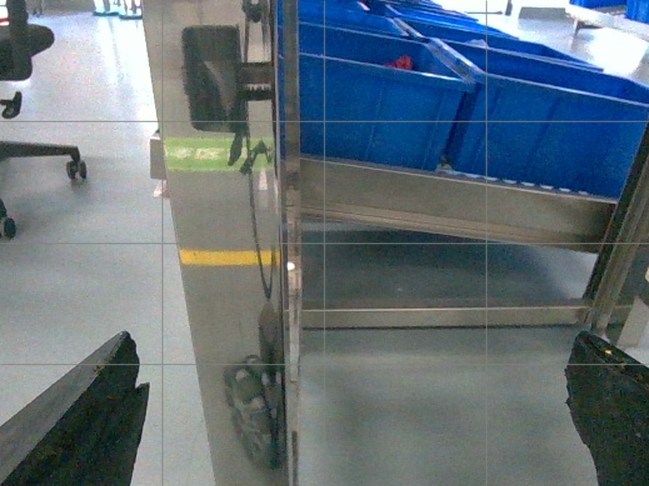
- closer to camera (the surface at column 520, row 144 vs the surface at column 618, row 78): The surface at column 520, row 144
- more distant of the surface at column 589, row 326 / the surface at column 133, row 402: The surface at column 589, row 326
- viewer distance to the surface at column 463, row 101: 85.6 centimetres
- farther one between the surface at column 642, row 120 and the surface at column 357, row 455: The surface at column 642, row 120
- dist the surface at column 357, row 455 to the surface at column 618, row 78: 96.3 centimetres
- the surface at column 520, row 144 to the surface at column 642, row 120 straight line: 20.0 centimetres
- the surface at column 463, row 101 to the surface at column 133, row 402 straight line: 85.4 centimetres
